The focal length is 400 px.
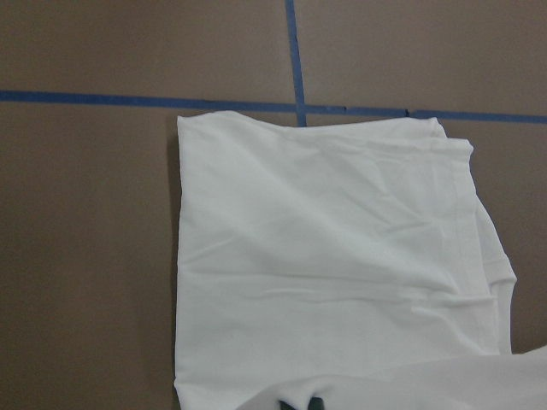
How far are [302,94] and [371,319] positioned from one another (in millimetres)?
241

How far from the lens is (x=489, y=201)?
0.45 meters

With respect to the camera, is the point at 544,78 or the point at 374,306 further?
the point at 544,78

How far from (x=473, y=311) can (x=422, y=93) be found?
0.25 meters

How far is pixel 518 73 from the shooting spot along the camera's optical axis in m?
0.50

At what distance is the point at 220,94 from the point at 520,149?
0.36 metres

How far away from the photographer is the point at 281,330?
1.192 ft

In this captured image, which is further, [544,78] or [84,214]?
[544,78]

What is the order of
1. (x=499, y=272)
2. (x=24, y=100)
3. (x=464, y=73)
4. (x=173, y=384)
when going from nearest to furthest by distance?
1. (x=173, y=384)
2. (x=24, y=100)
3. (x=499, y=272)
4. (x=464, y=73)

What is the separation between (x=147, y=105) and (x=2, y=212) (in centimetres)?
15.7

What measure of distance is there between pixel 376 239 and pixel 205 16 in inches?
11.55

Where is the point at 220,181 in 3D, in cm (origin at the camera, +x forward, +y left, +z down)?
(38.2, 5.1, -2.5)

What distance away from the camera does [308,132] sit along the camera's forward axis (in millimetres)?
412

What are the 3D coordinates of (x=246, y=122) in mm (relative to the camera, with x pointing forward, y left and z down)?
(401, 28, -86)

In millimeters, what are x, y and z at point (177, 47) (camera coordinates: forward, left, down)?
(404, 98, -163)

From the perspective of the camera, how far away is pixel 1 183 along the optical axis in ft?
1.11

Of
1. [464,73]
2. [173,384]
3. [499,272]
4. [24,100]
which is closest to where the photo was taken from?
[173,384]

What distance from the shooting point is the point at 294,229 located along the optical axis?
38.8 centimetres

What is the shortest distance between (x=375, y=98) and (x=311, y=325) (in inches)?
10.07

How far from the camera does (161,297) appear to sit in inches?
13.73

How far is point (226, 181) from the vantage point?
38.3 centimetres

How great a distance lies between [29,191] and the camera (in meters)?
0.34
